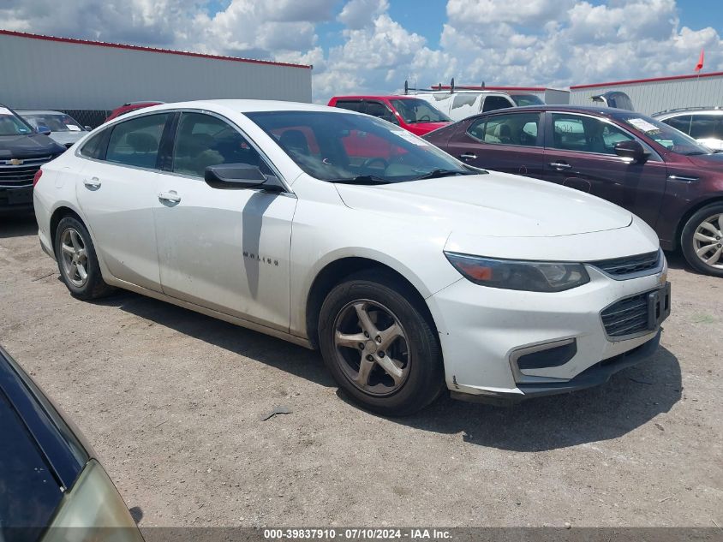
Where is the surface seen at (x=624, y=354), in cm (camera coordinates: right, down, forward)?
(132, 42, 322)

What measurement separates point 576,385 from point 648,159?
13.7 ft

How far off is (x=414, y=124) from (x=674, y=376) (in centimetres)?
944

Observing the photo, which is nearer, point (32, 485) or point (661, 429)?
point (32, 485)

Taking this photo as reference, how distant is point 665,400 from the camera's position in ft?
11.5

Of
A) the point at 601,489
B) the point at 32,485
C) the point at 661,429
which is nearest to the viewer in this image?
the point at 32,485

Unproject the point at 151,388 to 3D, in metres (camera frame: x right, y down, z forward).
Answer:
(-1.21, 0.68, 3.70)

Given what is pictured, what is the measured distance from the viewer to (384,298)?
3135mm

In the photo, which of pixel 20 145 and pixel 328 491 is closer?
pixel 328 491

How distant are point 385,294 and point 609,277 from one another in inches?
41.8

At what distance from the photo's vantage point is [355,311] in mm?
3303

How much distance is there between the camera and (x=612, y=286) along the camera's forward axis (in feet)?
9.86

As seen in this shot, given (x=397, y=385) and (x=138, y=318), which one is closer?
(x=397, y=385)

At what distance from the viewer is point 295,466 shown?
9.57 feet

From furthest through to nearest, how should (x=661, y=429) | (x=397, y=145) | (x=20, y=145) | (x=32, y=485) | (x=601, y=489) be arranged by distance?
(x=20, y=145), (x=397, y=145), (x=661, y=429), (x=601, y=489), (x=32, y=485)

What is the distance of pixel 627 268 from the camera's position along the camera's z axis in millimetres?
3173

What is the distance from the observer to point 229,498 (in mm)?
2692

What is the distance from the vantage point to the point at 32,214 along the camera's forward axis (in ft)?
30.7

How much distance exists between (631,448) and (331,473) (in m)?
1.43

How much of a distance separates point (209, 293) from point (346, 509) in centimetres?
185

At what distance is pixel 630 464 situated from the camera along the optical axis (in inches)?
115

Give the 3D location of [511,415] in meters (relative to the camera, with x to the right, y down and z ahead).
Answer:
(0.79, 0.76, 3.38)

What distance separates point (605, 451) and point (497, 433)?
505 mm
